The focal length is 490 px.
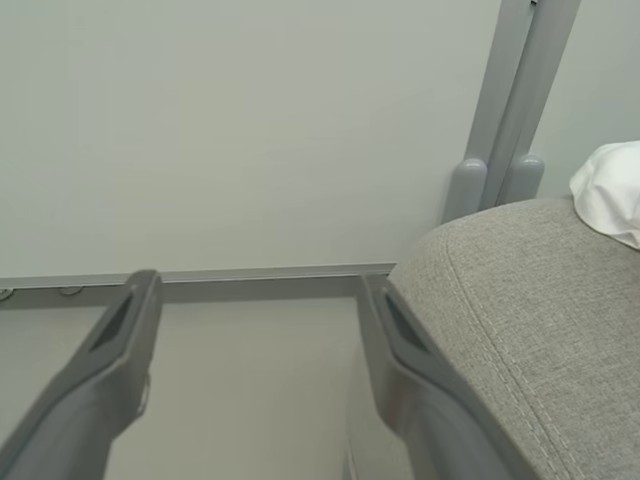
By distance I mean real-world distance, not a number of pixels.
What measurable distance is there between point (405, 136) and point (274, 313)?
311mm

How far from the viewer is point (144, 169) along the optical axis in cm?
56.9

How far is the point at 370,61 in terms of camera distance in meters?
0.538

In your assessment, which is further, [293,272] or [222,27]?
[293,272]

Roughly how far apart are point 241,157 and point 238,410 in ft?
1.013

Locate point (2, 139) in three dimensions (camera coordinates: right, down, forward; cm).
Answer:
(-36.6, -11.8, 51.7)

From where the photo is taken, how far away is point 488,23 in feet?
1.757

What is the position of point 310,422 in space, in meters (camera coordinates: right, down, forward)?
(-0.012, 0.217, 0.584)

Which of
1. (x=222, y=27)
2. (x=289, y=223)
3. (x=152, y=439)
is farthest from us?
(x=289, y=223)

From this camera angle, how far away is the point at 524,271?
29.4cm

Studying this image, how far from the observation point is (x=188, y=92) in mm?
524

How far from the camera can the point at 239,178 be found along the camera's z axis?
0.595m

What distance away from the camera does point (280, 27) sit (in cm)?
50.2

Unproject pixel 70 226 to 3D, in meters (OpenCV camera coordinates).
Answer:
(-0.325, -0.018, 0.599)

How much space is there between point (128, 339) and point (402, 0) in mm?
508

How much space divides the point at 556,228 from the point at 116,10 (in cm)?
43.3

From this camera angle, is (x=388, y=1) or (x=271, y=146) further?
(x=271, y=146)

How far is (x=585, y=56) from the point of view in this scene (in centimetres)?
57.2

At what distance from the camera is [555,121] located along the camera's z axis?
24.17 inches

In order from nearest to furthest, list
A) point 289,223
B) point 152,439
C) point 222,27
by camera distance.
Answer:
point 222,27
point 152,439
point 289,223

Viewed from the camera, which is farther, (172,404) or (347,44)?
(172,404)

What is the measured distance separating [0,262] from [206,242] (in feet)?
0.955

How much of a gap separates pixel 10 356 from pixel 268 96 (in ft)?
1.642
